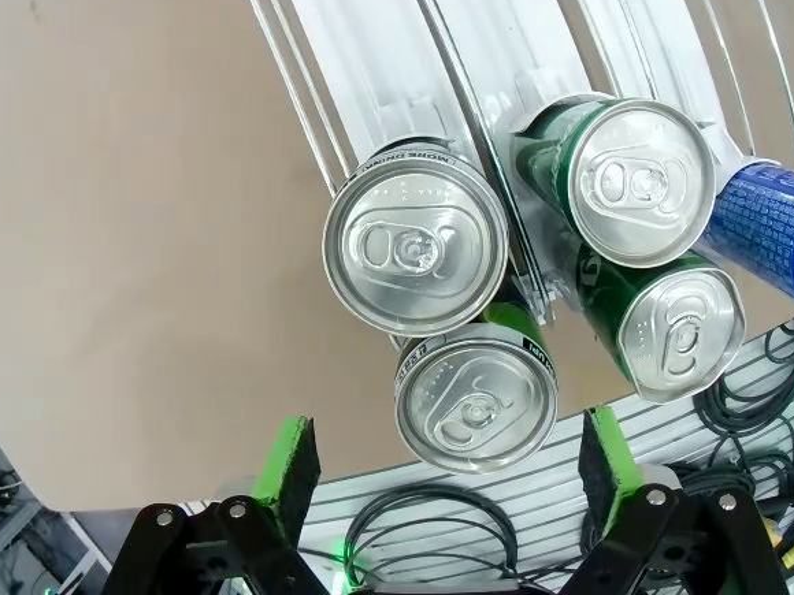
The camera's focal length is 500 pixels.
To grasp the dark-labelled can at pixel x=477, y=389, the gripper must open about 5.5 cm.
Looking through the camera, the dark-labelled can at pixel x=477, y=389 is about 15.3 cm away.
Looking at the blue-and-white can at pixel x=760, y=222 and the rack at pixel x=444, y=37, the one further back is the rack.
